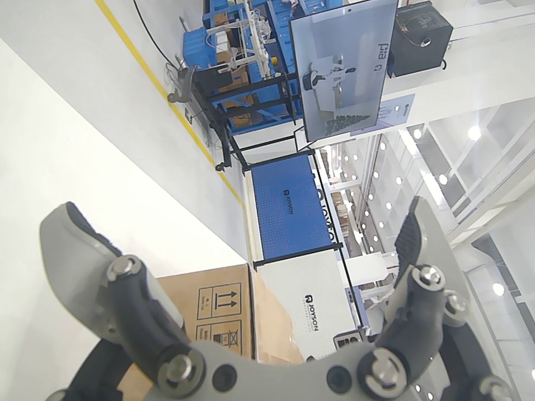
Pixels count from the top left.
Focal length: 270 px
Question: Moving the hanging screen toward the cardboard box located at column 221, row 305: is that a move to the left or to the right in this view? Answer in JSON.
Answer: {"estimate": "left"}

Question: Relative to the cardboard box located at column 221, row 305, is the hanging screen closer to or farther from the camera? Answer in JSON.
Answer: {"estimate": "farther"}

Question: I need to know whether the hanging screen is too wide for fingers that open to 50 inches. Is it? Answer in JSON.
Answer: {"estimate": false}

Question: In the picture, does the path from the cardboard box located at column 221, row 305 to the hanging screen go down or up? Answer in JSON.
Answer: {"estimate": "up"}

